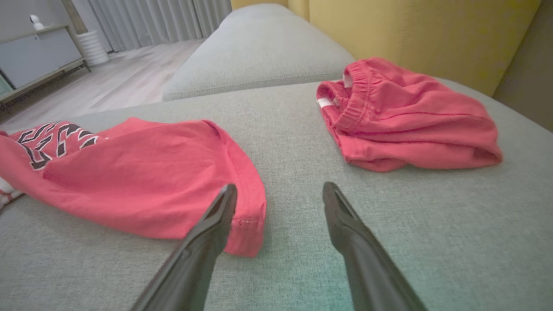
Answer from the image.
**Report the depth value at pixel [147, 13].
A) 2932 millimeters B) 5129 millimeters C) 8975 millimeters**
A) 2932 millimeters

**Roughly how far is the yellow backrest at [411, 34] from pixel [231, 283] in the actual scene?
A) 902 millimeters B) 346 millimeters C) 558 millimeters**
C) 558 millimeters

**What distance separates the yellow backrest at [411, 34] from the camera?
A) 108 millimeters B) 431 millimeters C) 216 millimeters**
B) 431 millimeters

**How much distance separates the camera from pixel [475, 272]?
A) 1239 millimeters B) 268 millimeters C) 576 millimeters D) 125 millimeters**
D) 125 millimeters

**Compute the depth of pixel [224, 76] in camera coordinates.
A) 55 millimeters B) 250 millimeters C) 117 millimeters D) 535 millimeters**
D) 535 millimeters

